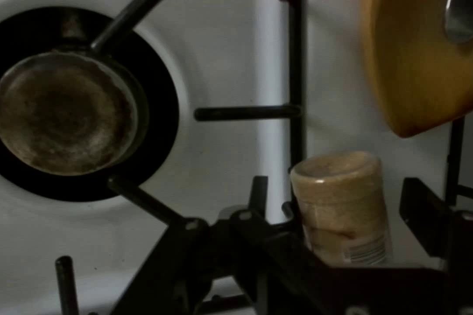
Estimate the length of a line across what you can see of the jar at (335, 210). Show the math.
Actual size ≈ 4.0 cm
Opposite edges: (301, 215), (385, 205)
Apparent size = √((385 - 301)² + (215 - 205)²) = 85 px
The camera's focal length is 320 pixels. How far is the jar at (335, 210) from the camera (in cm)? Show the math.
Depth = focal length · actual size / apparent size = 320 · 4.0 / 85 = 15.1 cm
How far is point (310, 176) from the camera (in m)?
0.151
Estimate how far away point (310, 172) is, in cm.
15.8
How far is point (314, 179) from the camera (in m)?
0.146
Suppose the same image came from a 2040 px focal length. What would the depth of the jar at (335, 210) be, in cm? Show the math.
Depth = focal length · actual size / apparent size = 2040 · 4.0 / 85 = 96.0 cm
